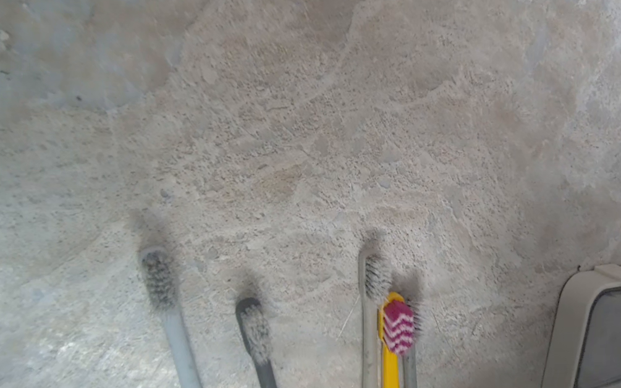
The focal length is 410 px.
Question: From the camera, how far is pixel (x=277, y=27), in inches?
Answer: 6.0 in

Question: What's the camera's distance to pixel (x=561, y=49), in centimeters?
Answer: 20.5 cm

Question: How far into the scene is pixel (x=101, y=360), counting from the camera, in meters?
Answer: 0.155 m

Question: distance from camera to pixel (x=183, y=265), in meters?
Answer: 0.159 m

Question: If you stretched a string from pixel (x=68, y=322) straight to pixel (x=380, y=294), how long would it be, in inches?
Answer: 4.5 in

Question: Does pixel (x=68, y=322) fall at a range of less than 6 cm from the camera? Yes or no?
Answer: no

